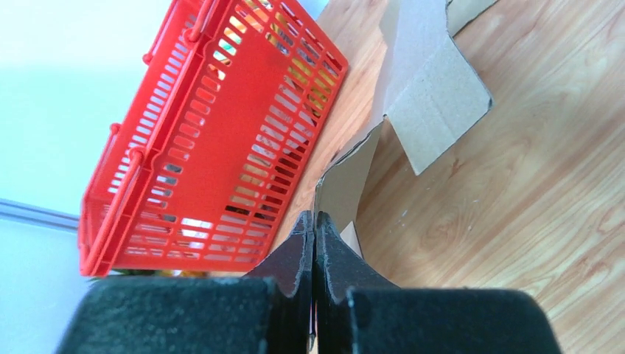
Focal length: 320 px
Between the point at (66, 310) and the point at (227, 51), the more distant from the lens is the point at (66, 310).
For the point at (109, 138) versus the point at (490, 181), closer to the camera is the point at (490, 181).
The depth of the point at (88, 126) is 67 cm.
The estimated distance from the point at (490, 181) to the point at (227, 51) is 33 cm.
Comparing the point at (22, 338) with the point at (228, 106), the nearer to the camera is the point at (228, 106).
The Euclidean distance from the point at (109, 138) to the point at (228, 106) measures 33 cm.
